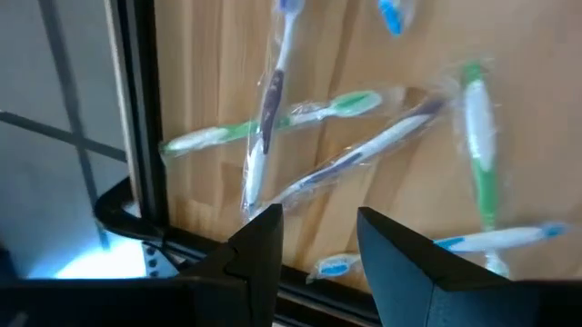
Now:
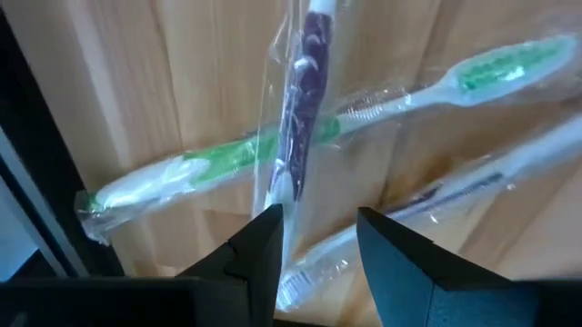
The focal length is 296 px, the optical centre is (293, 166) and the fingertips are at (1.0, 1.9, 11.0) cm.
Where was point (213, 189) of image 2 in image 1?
[228, 146]
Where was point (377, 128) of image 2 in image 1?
[309, 123]
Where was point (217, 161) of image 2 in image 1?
[232, 129]
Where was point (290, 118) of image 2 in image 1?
[265, 111]
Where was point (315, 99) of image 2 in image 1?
[276, 103]
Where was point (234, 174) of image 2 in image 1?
[238, 139]
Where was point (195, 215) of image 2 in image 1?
[217, 164]
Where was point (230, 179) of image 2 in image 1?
[237, 141]
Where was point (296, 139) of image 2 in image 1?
[266, 122]
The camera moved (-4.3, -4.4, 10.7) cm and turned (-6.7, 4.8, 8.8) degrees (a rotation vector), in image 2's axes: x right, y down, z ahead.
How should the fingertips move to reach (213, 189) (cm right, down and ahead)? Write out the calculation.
Match in image 1: (228, 146)
Lens distortion: small
Corrected for the turn = (228, 146) rotated by (6.7, -4.8, -8.8) degrees = (195, 123)
Parallax in y = 123 - 189 = -66 px
Pixels from centre = 123 - 166 = -43 px
Depth = (focal length × move down - pixels from centre × move ahead) / parallax = (296 × (-4.4) - (-43) × 10.7) / (-66) = (-1302.4 - (-460.1)) / (-66) = -842.3 / (-66) = 12.8 cm
Right of the camera = (x - centre x) × depth / focal length = (213 - 293) × 12.8 / 296 = -3.5 cm
Down from the camera = (y - centre y) × depth / focal length = (189 - 166) × 12.8 / 296 = 1.0 cm
Offset = (right, down, depth) - fingertips = (-3.5, 1.0, 12.8) - (1.0, 1.9, 11.0) = (-4.5, -0.9, 1.8) cm
Would the fingertips close on that exact spot? no
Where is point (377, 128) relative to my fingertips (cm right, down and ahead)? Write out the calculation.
Match in image 1: (309, 123)
Lens distortion: small
Corrected for the turn = (309, 123) rotated by (6.7, -4.8, -8.8) degrees = (275, 87)
Parallax in x = 275 - 377 = -102 px
Pixels from centre = 275 - 293 = -18 px
Depth = (focal length × move right - pixels from centre × move ahead) / parallax = (296 × (-4.3) - (-18) × 10.7) / (-102) = (-1272.8 - (-192.6)) / (-102) = -1080.2 / (-102) = 10.6 cm
Right of the camera = (x - centre x) × depth / focal length = (377 - 293) × 10.6 / 296 = 3.0 cm
Down from the camera = (y - centre y) × depth / focal length = (128 - 166) × 10.6 / 296 = -1.4 cm
Offset = (right, down, depth) - fingertips = (3.0, -1.4, 10.6) - (1.0, 1.9, 11.0) = (2.0, -3.3, -0.4) cm
Would the fingertips close on that exact spot? no
